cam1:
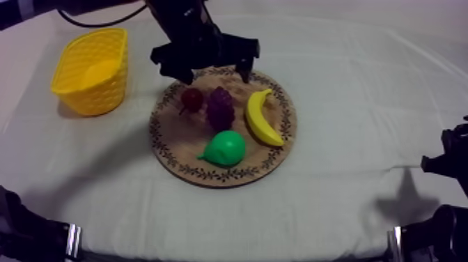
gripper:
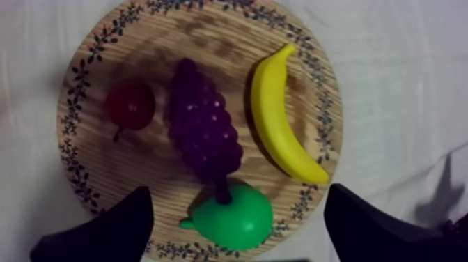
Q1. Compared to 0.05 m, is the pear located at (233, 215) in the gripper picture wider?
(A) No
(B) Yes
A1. B

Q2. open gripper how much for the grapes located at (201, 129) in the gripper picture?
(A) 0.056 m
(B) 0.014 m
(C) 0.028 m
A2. A

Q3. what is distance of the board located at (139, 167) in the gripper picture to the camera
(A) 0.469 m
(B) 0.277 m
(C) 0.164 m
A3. B

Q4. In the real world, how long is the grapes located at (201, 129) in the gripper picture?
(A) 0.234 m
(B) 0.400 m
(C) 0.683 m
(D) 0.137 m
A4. D

